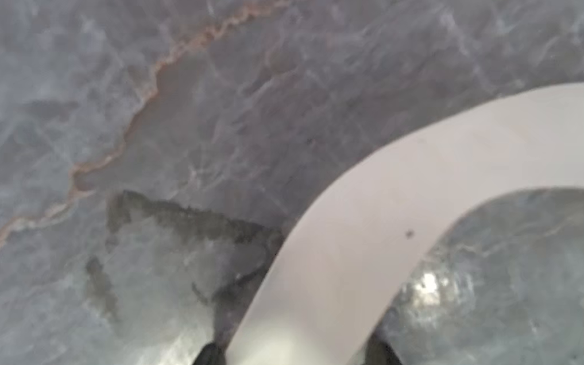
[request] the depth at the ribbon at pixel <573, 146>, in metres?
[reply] 0.082 metres
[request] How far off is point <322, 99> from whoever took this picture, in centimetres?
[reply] 8.1 centimetres
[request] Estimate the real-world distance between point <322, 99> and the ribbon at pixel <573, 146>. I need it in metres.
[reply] 0.054 metres
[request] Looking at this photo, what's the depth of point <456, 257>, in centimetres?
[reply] 9.1 centimetres
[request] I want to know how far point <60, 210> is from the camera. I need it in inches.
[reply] 3.6 inches
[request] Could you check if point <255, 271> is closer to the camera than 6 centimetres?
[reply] no
